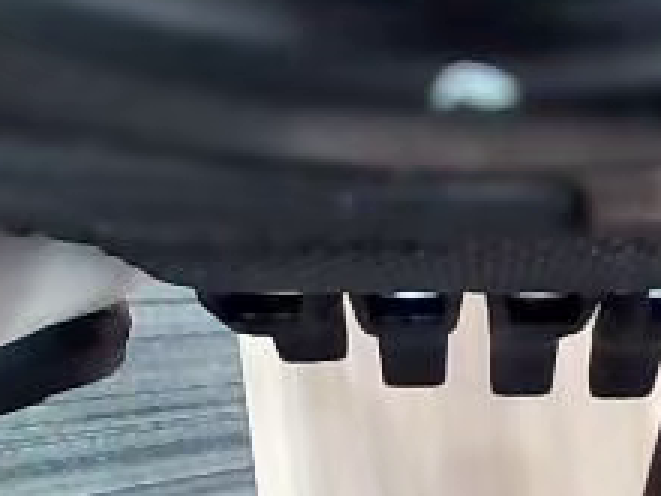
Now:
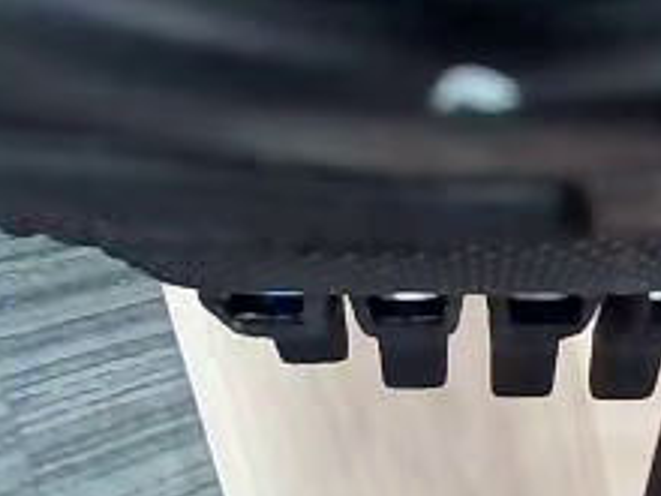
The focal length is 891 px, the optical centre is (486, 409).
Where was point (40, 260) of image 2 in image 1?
[139, 418]
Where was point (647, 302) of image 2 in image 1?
on the gripper
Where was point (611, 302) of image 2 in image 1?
on the gripper
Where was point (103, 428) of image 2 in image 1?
out of view
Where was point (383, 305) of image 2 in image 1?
on the gripper
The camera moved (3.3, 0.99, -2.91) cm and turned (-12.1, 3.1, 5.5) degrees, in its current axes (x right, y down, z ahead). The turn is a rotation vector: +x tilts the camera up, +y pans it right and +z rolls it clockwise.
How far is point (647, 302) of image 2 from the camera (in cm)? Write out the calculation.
In image 1: it moves with the camera, so can't triangulate
Depth ≈ 11.9 cm
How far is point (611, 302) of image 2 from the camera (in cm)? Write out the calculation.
In image 1: it moves with the camera, so can't triangulate
Depth ≈ 12.3 cm
